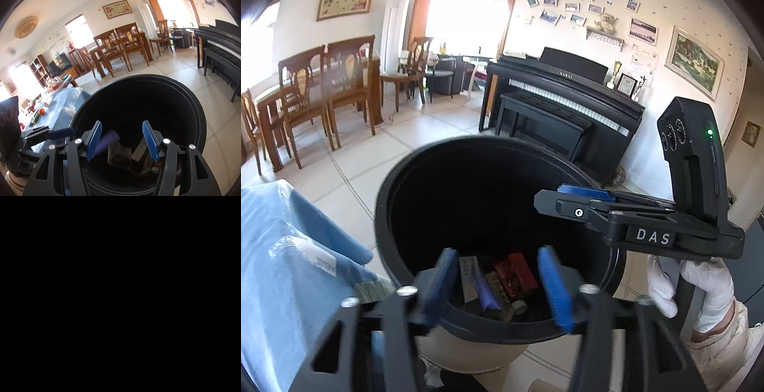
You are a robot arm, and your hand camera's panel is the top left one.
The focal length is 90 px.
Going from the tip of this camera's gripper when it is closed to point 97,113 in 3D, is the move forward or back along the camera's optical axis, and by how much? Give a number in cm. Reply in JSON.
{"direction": "forward", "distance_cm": 12.1}

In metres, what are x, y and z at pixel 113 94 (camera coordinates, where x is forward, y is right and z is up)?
(0.252, -0.020, 0.016)

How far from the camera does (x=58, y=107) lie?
12.19 inches

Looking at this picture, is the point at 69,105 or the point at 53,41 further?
the point at 53,41

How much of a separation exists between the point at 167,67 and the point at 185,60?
59.2 centimetres

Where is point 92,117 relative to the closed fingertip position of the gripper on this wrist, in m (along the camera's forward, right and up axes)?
(0.113, -0.076, -0.010)

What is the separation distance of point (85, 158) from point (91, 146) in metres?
0.02

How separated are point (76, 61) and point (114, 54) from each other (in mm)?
2099

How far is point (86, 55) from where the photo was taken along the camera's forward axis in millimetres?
2205

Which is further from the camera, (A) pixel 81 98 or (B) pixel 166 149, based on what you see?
(A) pixel 81 98

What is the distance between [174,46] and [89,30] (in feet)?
10.31

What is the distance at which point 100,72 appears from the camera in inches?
87.55

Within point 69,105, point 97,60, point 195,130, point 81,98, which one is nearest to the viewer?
point 195,130

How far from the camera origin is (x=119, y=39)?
153.9 cm

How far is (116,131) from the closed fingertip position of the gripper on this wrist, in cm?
17.6

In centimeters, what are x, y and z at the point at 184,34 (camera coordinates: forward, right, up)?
(177.0, 191.3, 198.5)

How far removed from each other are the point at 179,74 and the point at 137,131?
59.75 inches

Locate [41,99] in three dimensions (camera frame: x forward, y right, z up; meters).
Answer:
(1.881, -2.158, 0.016)

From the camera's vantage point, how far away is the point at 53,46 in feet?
8.97

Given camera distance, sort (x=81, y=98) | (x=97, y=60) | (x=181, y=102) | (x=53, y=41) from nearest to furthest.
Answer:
1. (x=181, y=102)
2. (x=81, y=98)
3. (x=97, y=60)
4. (x=53, y=41)

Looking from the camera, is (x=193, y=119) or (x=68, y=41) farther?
(x=68, y=41)

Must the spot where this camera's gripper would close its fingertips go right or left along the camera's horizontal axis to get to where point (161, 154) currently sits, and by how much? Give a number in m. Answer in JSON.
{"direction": "right", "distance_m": 0.034}

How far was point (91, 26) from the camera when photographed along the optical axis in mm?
2594

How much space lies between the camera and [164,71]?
5.087ft

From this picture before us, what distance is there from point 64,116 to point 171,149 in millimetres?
301

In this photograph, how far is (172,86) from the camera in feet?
0.61

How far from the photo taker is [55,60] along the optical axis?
9.460ft
